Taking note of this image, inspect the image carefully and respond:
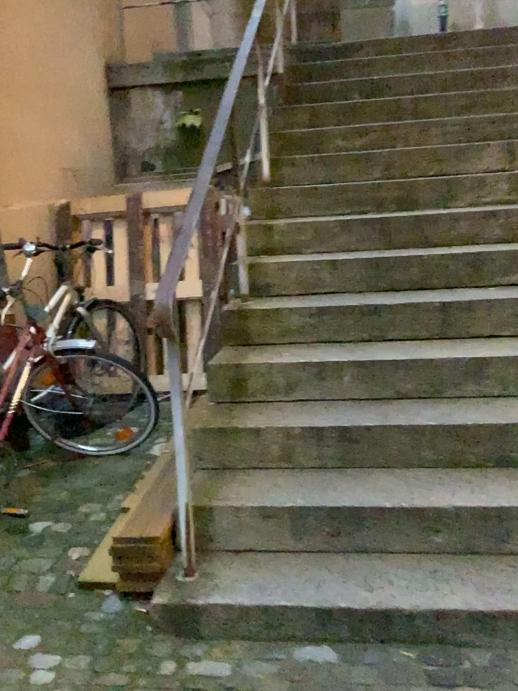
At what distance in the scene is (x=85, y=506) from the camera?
126 inches

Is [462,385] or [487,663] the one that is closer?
[487,663]

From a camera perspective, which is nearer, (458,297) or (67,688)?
(67,688)

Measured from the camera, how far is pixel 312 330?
3.30 metres

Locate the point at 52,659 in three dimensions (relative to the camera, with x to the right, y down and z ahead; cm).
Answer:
(-59, 89, 221)

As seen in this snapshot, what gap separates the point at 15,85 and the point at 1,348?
1.44 metres

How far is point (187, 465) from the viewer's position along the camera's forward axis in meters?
2.79

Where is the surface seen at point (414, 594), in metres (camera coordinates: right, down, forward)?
(0.45, 0.72, 2.24)

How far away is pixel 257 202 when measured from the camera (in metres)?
4.31

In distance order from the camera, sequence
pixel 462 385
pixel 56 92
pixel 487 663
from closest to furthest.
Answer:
pixel 487 663
pixel 462 385
pixel 56 92

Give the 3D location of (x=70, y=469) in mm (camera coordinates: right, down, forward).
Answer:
(-866, 571, 3577)

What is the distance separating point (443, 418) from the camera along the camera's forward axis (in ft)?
9.11

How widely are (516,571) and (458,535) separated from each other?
21cm

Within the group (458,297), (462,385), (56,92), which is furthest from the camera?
(56,92)

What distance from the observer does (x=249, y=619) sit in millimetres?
2266

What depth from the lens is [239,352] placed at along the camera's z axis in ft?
10.7

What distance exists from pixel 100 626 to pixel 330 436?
1.02 metres

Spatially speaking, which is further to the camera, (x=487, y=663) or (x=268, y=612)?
(x=268, y=612)

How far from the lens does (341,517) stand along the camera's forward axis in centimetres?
249

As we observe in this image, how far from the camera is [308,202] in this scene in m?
4.22

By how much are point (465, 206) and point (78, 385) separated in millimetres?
2066

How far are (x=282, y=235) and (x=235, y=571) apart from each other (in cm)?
203

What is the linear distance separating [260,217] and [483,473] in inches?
82.5
